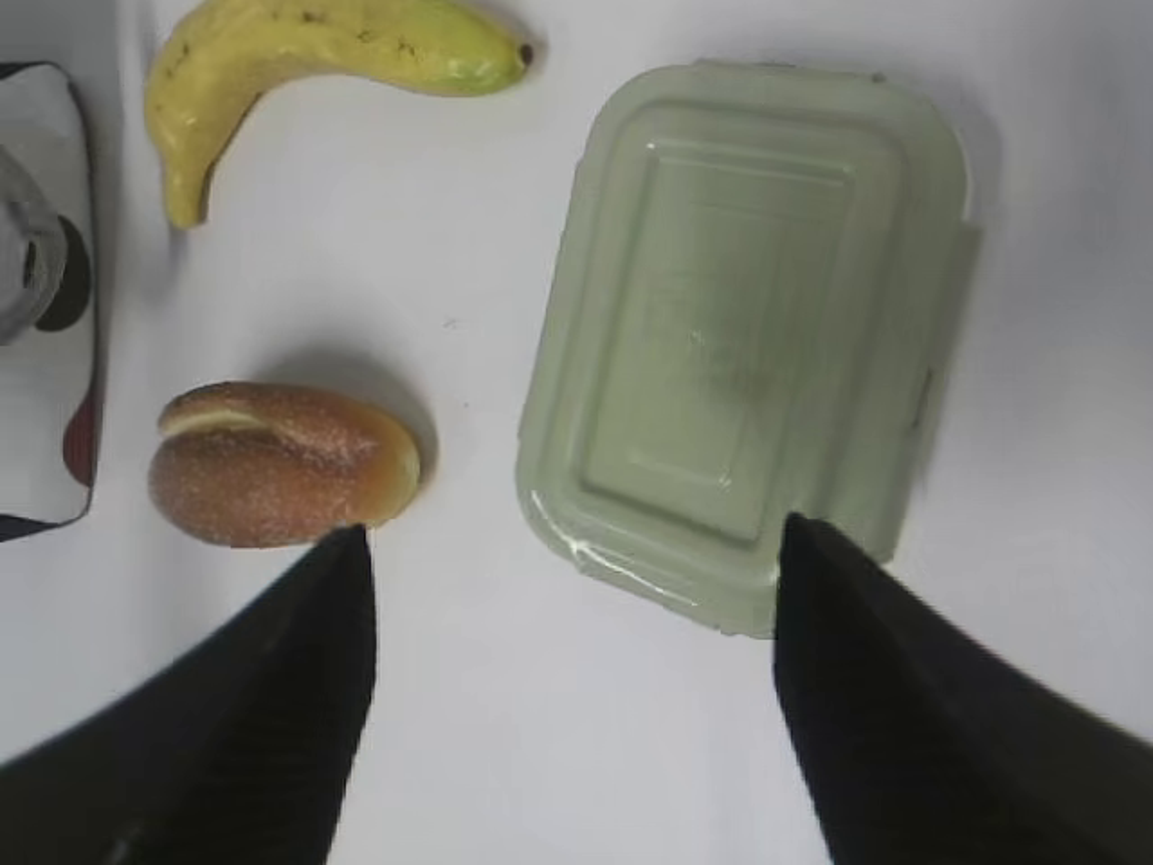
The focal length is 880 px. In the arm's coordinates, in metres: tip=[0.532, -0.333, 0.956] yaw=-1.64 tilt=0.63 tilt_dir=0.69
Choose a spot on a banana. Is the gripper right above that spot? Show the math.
Banana: pixel (235, 49)
Going straight down, the gripper lands at: (759, 506)
Offset right in the image ~ -0.211 m
Offset up in the image ~ 0.162 m
Image right, in the arm's axes = (cos(yaw), sin(yaw)) = (cos(-1.64), sin(-1.64)) = (-0.069, -0.998)
Image up, in the arm's axes = (-sin(yaw), cos(yaw)) = (0.998, -0.069)
Move = offset right * image right + offset up * image up = -0.211 * (-0.069, -0.998) + 0.162 * (0.998, -0.069) = (0.176, 0.199) m
Target = tip + move = (0.532, -0.333) + (0.176, 0.199) = (0.708, -0.134) m
Length of the move = sqrt(0.176**2 + 0.199**2) = 0.266 m
Lined up (within 0.02 m)? 0.266 >= 0.02, so no
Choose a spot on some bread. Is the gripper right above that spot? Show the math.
Bread: pixel (258, 464)
Going straight down, the gripper lands at: (759, 506)
Offset right in the image ~ -0.180 m
Offset up in the image ~ 0.006 m
Image right, in the arm's axes = (cos(yaw), sin(yaw)) = (cos(-1.64), sin(-1.64)) = (-0.069, -0.998)
Image up, in the arm's axes = (-sin(yaw), cos(yaw)) = (0.998, -0.069)
Move = offset right * image right + offset up * image up = -0.180 * (-0.069, -0.998) + 0.006 * (0.998, -0.069) = (0.018, 0.179) m
Target = tip + move = (0.532, -0.333) + (0.018, 0.179) = (0.550, -0.154) m
Length of the move = sqrt(0.018**2 + 0.179**2) = 0.180 m
Lined up (within 0.02 m)? 0.180 >= 0.02, so no
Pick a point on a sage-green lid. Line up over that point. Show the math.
Sage-green lid: pixel (766, 244)
Going straight down, the gripper lands at: (759, 506)
Offset right in the image ~ 0.002 m
Offset up in the image ~ 0.065 m
Image right, in the arm's axes = (cos(yaw), sin(yaw)) = (cos(-1.64), sin(-1.64)) = (-0.069, -0.998)
Image up, in the arm's axes = (-sin(yaw), cos(yaw)) = (0.998, -0.069)
Move = offset right * image right + offset up * image up = 0.002 * (-0.069, -0.998) + 0.065 * (0.998, -0.069) = (0.065, -0.006) m
Target = tip + move = (0.532, -0.333) + (0.065, -0.006) = (0.597, -0.339) m
Length of the move = sqrt(0.065**2 + (-0.006)**2) = 0.065 m
Lined up already (within 0.02 m)? 0.065 >= 0.02, so no
